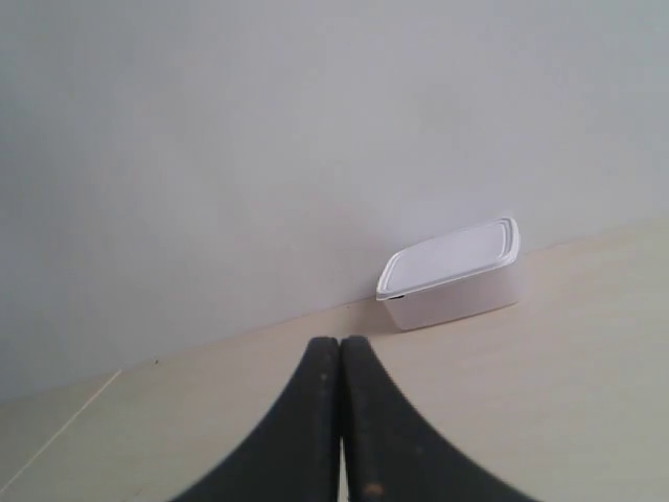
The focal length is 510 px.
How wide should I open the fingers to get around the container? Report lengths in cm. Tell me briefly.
Probably around 17.3 cm.
